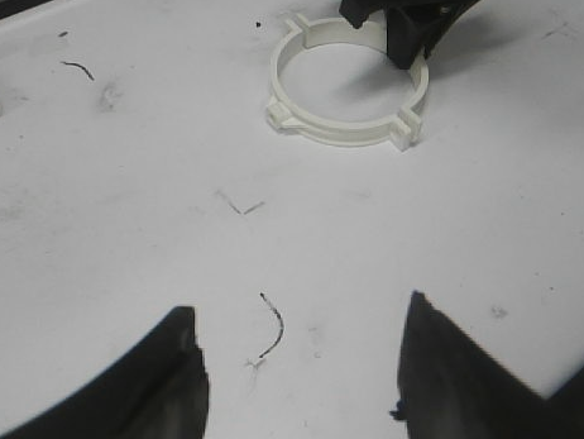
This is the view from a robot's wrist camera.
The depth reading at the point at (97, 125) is 18.3 in.
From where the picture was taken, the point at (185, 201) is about 16.9 in away.
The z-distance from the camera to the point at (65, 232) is 16.3 in.
